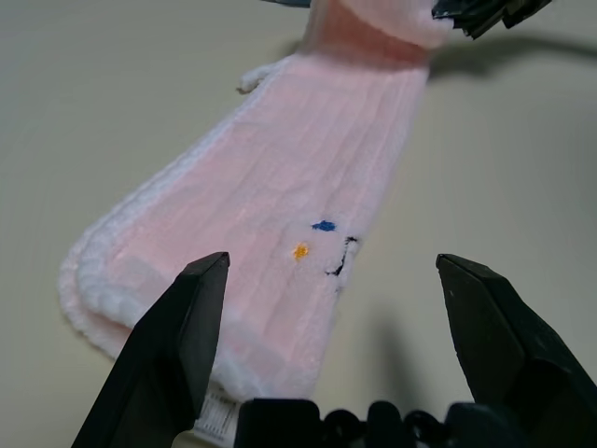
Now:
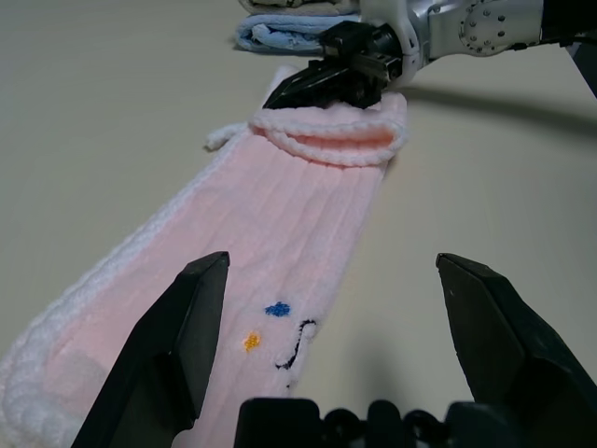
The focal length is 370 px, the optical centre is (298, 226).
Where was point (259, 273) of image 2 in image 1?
[303, 196]
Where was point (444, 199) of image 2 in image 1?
[477, 141]
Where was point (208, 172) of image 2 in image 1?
[245, 107]
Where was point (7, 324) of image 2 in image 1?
[65, 232]
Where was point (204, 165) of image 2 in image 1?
[241, 102]
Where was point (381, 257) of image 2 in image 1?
[417, 189]
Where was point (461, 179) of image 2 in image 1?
[493, 125]
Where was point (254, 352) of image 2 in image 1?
[304, 260]
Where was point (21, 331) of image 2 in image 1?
[79, 239]
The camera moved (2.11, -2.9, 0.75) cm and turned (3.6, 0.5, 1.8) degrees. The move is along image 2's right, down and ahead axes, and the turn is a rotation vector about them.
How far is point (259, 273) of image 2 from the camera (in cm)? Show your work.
Same point in image 1: (303, 196)
Lens distortion: small
Without the rotation = (303, 196) rotated by (-3.6, -0.5, -1.8) degrees = (299, 219)
Shift in y = 219 - 273 = -54 px
Pixels from centre = 219 - 226 = -7 px
Depth = (focal length * move down - pixels from centre * move ahead) / shift = (370 * (-2.9) - (-7) * 0.75) / (-54) = (-1073 - (-5.25)) / (-54) = -1067.75 / (-54) = 19.8 cm
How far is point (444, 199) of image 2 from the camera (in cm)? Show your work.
Same point in image 1: (477, 141)
Lens distortion: small
Without the rotation = (477, 141) rotated by (-3.6, -0.5, -1.8) degrees = (468, 160)
Shift in y = 160 - 199 = -39 px
Pixels from centre = 160 - 226 = -66 px
Depth = (focal length * move down - pixels from centre * move ahead) / shift = (370 * (-2.9) - (-66) * 0.75) / (-39) = (-1073 - (-49.5)) / (-39) = -1023.5 / (-39) = 26.2 cm
